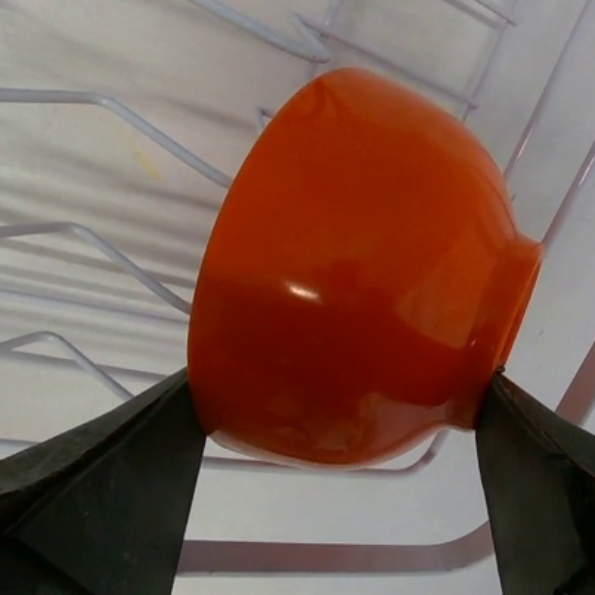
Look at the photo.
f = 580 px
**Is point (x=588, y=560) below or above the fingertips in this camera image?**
In the camera image, point (x=588, y=560) is below the fingertips.

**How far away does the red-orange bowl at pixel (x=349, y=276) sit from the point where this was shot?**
The depth is 4.6 inches.

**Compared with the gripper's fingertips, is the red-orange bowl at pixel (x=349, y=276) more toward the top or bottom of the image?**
The red-orange bowl at pixel (x=349, y=276) is closer to the top edge than the gripper's fingertips.

